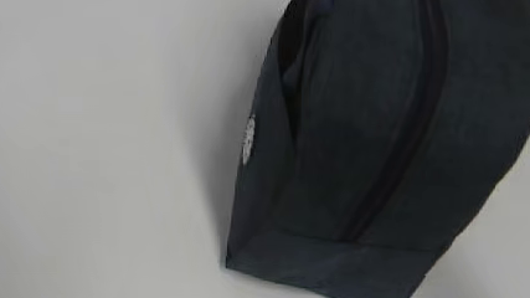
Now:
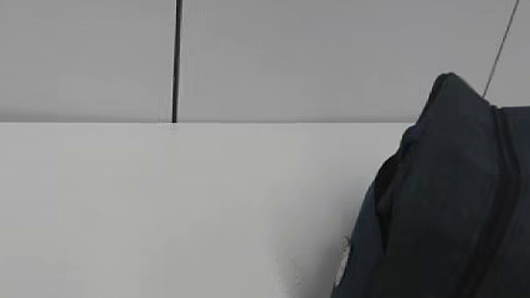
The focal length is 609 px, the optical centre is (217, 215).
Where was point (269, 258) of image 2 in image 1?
[170, 119]
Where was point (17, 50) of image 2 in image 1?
out of view
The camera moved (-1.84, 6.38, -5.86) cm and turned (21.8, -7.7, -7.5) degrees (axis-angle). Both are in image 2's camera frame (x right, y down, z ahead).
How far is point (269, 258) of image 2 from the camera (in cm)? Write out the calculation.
In image 1: (170, 119)
Lens distortion: small
Corrected for the turn = (170, 119) rotated by (-21.8, 7.7, 7.5) degrees = (250, 354)
Parallax in y = 354 - 258 = 96 px
Pixels from centre = 354 - 215 = 139 px
Depth = (focal length * move down - pixels from centre * move ahead) / parallax = (609 * 6.38 - 139 * (-5.86)) / 96 = (3885.42 - (-814.54)) / 96 = 4699.96 / 96 = 49.0 cm
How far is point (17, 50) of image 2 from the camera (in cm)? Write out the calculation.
In image 1: out of view, so can't triangulate
Estimated depth ≈ 61.2 cm
